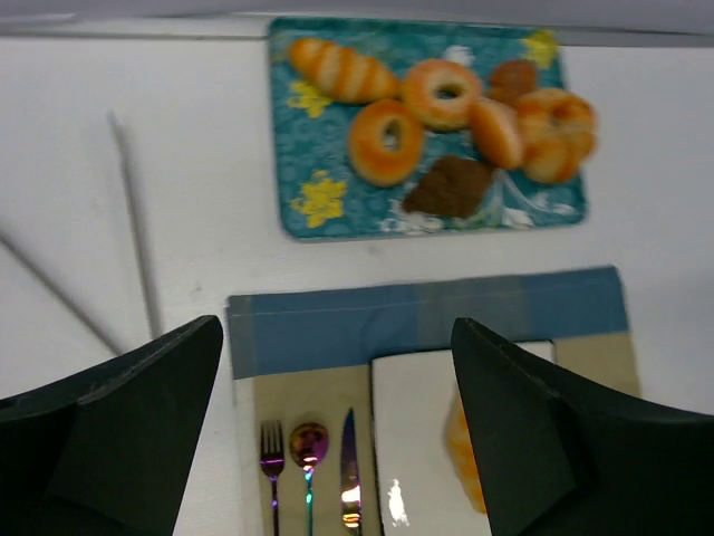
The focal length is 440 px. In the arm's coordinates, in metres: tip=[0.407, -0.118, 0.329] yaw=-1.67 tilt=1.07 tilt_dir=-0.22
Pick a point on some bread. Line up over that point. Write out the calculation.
Bread: at (460, 458)
Going straight down, the gripper lands at: (285, 344)
Gap right in the picture ≈ 0.174 m
Gap up in the picture ≈ -0.113 m
Picture right, in the arm's axes = (cos(yaw), sin(yaw)) = (cos(-1.67), sin(-1.67)) = (-0.099, -0.995)
Picture up, in the arm's axes = (-sin(yaw), cos(yaw)) = (0.995, -0.099)
Move = gap right × picture right + gap up × picture up = 0.174 × (-0.099, -0.995) + (-0.113) × (0.995, -0.099) = (-0.130, -0.162) m
Goal = tip + move = (0.407, -0.118) + (-0.130, -0.162) = (0.277, -0.280) m
Length of the move = √((-0.130)² + (-0.162)²) = 0.208 m
Already lined up (within 0.02 m)? 0.208 ≥ 0.02, so no
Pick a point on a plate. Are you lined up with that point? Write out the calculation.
Plate: at (413, 436)
Going straight down, the gripper lands at: (285, 344)
Gap right in the picture ≈ 0.133 m
Gap up in the picture ≈ -0.094 m
Picture right, in the arm's axes = (cos(yaw), sin(yaw)) = (cos(-1.67), sin(-1.67)) = (-0.099, -0.995)
Picture up, in the arm's axes = (-sin(yaw), cos(yaw)) = (0.995, -0.099)
Move = gap right × picture right + gap up × picture up = 0.133 × (-0.099, -0.995) + (-0.094) × (0.995, -0.099) = (-0.107, -0.123) m
Goal = tip + move = (0.407, -0.118) + (-0.107, -0.123) = (0.300, -0.241) m
Length of the move = √((-0.107)² + (-0.123)²) = 0.163 m
Lined up (within 0.02 m)? 0.163 ≥ 0.02, so no
